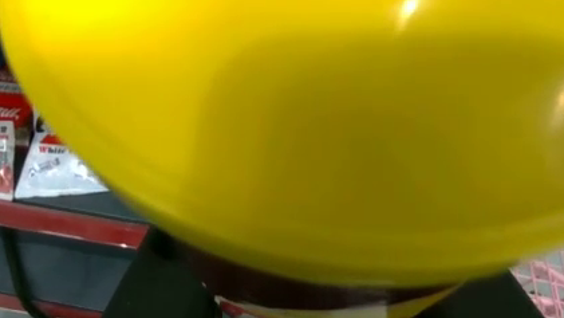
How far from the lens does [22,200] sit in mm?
652

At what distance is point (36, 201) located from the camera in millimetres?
654

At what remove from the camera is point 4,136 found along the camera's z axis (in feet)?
2.170

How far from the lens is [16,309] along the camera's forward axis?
0.987 meters

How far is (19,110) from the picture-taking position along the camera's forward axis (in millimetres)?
674

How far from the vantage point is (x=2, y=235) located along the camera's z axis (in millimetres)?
1012

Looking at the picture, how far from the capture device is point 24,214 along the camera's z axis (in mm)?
655
